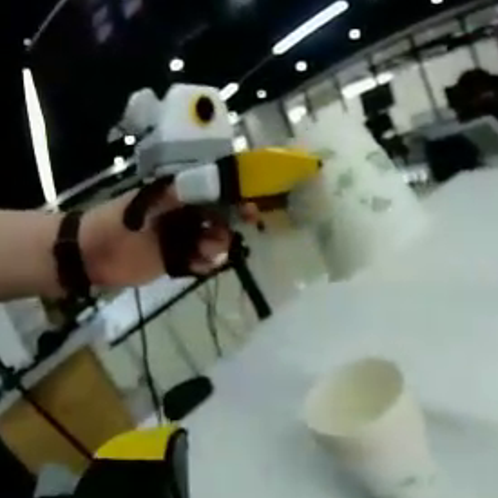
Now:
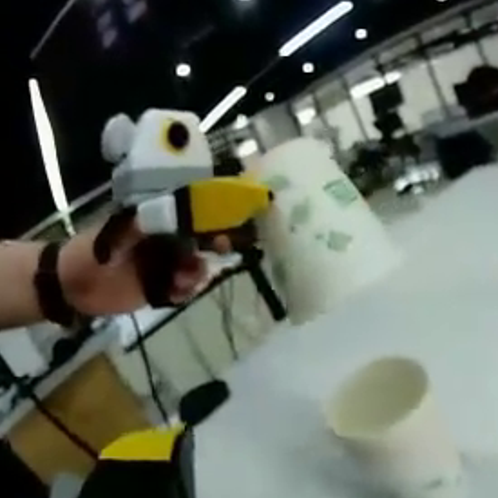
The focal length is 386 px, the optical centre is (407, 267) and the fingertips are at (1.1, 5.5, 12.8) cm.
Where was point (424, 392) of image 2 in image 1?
[399, 392]
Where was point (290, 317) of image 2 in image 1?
[278, 313]
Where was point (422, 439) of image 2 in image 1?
[396, 438]
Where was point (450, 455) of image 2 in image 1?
[424, 454]
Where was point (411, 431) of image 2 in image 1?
[385, 431]
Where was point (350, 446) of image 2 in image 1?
[325, 443]
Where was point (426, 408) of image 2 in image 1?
[401, 408]
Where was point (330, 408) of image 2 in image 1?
[309, 404]
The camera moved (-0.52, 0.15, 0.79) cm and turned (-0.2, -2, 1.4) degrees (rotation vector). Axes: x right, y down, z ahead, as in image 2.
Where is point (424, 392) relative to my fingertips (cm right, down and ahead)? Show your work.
Same point in image 1: (399, 392)
Lens distortion: small
Corrected for the turn = (399, 392) rotated by (0.2, 2, -1.4) degrees = (416, 391)
Shift in x = 416 - 424 = -8 px, too small to triangulate
Depth ≈ 21.7 cm
Right of the camera ≈ 1.0 cm
Down from the camera ≈ 7.3 cm
Offset = (right, down, depth) - fingertips = (1.0, 7.3, 21.7) - (1.1, 5.5, 12.8) = (-0.1, 1.8, 8.9) cm
Between the fingers? no
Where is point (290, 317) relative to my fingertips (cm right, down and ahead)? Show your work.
Same point in image 1: (278, 313)
Lens distortion: small
Corrected for the turn = (278, 313) rotated by (0.2, 2, -1.4) degrees = (294, 314)
Shift in x = 294 - 290 = 4 px, too small to triangulate
Depth ≈ 19.2 cm
Right of the camera ≈ -6.0 cm
Down from the camera ≈ 2.6 cm
Offset = (right, down, depth) - fingertips = (-6.0, 2.6, 19.2) - (1.1, 5.5, 12.8) = (-7.1, -2.9, 6.4) cm
Between the fingers? no
